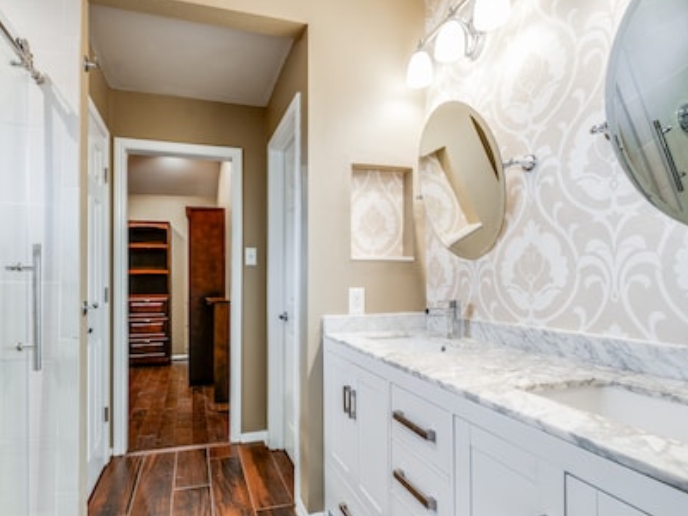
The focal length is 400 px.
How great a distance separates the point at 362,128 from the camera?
1.96m

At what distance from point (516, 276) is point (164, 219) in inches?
198

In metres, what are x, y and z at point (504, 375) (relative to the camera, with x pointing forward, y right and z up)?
(1.11, 0.41, -0.32)

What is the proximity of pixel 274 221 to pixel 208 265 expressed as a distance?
5.09ft

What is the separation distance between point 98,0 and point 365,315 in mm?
1772

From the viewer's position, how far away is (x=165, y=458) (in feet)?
7.62

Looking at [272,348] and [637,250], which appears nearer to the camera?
[637,250]

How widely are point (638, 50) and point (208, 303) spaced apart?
3.37m

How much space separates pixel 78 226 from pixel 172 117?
1.46 meters

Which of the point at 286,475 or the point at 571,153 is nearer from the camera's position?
the point at 571,153

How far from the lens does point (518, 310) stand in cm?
155

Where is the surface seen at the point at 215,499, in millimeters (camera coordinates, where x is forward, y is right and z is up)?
(1892, -668, -1248)

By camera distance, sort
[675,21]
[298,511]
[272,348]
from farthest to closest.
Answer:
[272,348] > [298,511] > [675,21]

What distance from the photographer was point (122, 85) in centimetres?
249

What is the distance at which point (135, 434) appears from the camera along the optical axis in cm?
267

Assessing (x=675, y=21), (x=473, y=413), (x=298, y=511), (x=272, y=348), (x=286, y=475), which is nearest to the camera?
(x=473, y=413)

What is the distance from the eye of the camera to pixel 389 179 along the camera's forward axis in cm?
210

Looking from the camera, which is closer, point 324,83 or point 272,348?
point 324,83

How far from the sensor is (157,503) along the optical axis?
5.96 ft

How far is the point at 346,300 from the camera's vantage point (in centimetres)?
187

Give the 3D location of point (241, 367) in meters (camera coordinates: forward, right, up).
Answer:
(2.64, -0.72, -0.76)

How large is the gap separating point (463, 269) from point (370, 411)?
0.76 metres

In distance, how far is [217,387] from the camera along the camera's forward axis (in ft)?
11.1
